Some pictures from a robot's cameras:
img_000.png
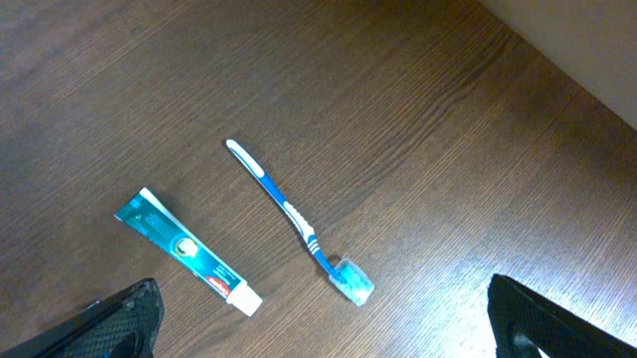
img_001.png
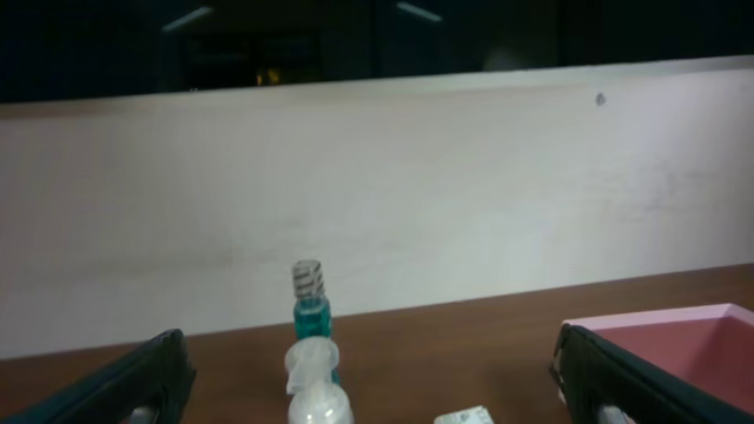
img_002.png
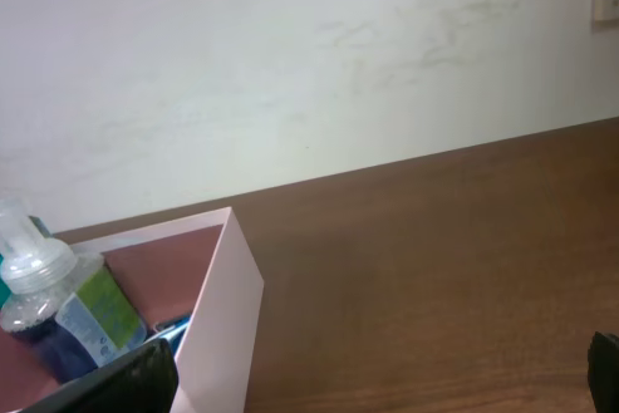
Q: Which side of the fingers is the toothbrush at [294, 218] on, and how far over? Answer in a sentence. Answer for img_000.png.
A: The lateral move that lines the hand up with the toothbrush at [294, 218] is 2.0 centimeters left.
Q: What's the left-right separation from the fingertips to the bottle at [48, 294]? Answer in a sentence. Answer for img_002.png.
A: The TCP must translate sideways to align with the bottle at [48, 294], by 22.9 centimeters left.
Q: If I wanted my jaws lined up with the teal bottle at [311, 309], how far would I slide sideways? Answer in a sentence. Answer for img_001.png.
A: Taken left-right from the claw, the teal bottle at [311, 309] is located 6.6 centimeters left.
